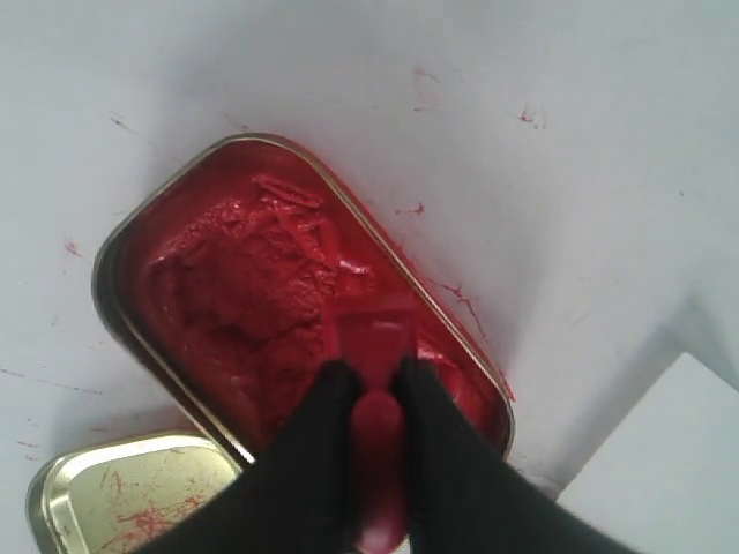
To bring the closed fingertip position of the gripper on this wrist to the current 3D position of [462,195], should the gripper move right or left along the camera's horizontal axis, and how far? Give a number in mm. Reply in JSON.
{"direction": "right", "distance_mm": 30}

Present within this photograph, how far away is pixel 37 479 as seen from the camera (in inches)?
8.15

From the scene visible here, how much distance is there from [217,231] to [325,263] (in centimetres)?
3.6

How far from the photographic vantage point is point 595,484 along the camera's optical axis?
0.203m

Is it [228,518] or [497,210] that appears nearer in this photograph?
[228,518]

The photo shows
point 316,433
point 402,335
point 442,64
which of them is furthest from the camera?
point 442,64

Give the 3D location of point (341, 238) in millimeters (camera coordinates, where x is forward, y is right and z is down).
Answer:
(184, -9, -4)

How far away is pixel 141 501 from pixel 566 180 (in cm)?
19.1

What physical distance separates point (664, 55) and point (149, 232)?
16.9 centimetres

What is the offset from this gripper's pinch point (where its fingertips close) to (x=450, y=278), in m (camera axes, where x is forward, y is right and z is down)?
(0.074, 0.027, -0.022)

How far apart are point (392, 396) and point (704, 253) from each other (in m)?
0.135

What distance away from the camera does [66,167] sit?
0.635 feet

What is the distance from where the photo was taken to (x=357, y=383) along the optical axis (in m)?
0.110

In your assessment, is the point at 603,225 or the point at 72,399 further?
the point at 72,399

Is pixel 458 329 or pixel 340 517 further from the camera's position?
pixel 458 329

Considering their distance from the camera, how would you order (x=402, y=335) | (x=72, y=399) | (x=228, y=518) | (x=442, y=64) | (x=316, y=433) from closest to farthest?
(x=228, y=518) → (x=316, y=433) → (x=402, y=335) → (x=442, y=64) → (x=72, y=399)

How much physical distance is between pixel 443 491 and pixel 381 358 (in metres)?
0.048

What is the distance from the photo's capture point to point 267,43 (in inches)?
7.20

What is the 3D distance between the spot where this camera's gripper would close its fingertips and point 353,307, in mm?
21

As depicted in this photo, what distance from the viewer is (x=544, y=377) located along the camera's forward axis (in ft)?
0.649

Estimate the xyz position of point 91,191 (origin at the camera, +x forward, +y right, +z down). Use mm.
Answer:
(195, -94, -20)

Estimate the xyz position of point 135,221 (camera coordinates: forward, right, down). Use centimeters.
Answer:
(18.0, -7.3, -0.9)

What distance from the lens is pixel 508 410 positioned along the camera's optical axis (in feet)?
0.591

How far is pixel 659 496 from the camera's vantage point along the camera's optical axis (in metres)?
0.203

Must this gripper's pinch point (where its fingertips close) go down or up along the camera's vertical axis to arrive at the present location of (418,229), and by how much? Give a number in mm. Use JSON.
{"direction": "up", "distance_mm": 39}

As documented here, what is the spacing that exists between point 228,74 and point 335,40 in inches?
1.43

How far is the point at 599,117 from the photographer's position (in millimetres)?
181
